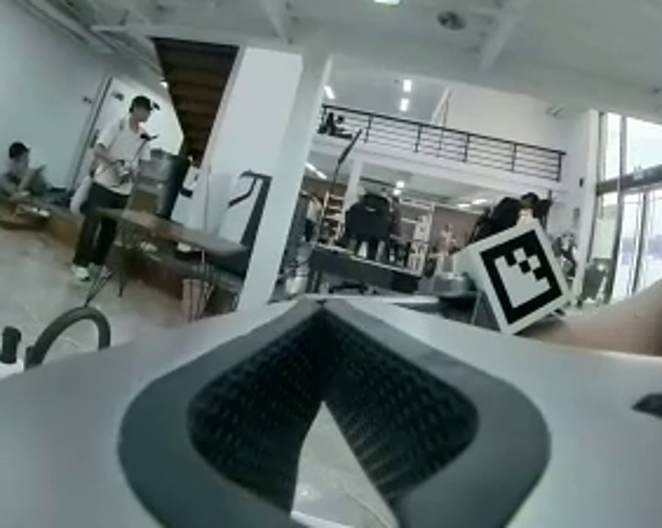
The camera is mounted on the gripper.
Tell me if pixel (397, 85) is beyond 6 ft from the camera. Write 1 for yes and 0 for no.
1
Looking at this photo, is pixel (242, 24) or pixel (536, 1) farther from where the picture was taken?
pixel (242, 24)
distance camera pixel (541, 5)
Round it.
6 ft
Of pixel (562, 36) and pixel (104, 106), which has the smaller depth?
pixel (562, 36)
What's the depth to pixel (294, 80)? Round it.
12 ft
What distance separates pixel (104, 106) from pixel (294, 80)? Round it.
11 ft
